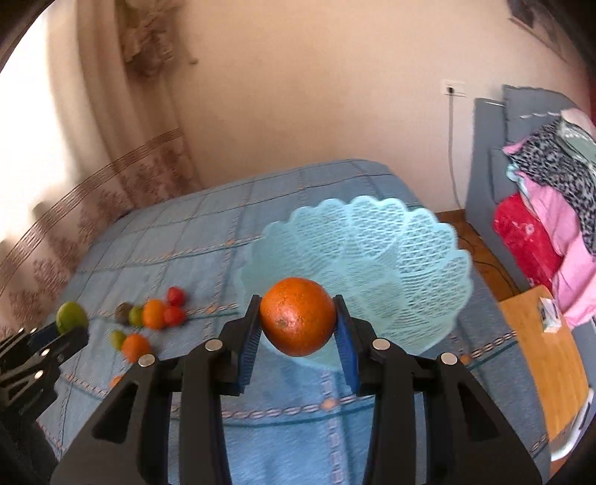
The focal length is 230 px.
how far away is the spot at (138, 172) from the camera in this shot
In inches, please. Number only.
28.5

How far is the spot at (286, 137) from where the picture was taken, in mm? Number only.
1084

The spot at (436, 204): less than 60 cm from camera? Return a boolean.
false

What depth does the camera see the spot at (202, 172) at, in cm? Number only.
118.5

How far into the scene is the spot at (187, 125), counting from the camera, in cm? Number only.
101.3

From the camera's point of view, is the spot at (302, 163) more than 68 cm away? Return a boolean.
true

